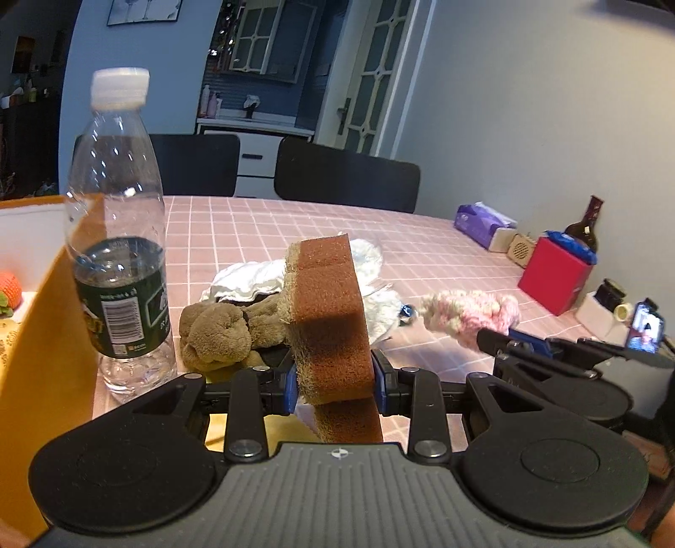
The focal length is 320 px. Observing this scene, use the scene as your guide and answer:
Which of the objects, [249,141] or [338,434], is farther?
[249,141]

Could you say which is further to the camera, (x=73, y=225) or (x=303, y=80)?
(x=303, y=80)

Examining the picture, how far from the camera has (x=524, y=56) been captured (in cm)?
60.4

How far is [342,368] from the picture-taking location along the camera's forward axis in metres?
0.12

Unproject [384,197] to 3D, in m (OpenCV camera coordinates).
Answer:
(0.113, -0.223, 0.810)

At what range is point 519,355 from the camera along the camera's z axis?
0.503 ft

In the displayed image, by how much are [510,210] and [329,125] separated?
1.42 metres

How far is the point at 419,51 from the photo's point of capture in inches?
38.64

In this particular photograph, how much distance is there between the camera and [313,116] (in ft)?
6.19

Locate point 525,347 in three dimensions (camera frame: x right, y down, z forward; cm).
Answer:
(11.1, 4.0, 16.5)

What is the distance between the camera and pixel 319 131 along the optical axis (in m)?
1.82

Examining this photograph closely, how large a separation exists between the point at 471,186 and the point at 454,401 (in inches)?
36.57

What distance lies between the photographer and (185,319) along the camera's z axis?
9.29 inches

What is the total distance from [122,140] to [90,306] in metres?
0.09

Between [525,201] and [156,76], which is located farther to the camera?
[156,76]

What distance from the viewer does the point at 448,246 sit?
2.163 ft

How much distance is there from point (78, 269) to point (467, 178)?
0.98m

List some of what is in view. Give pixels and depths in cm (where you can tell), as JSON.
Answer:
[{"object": "orange box", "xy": [55, 321]}, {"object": "counter", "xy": [295, 219], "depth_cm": 57.8}, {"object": "dark glass bottle", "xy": [587, 228]}, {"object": "red box", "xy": [553, 278], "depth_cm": 49.8}, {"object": "clear water bottle", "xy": [116, 236]}, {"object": "brown plush toy", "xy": [220, 333], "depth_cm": 20.0}]
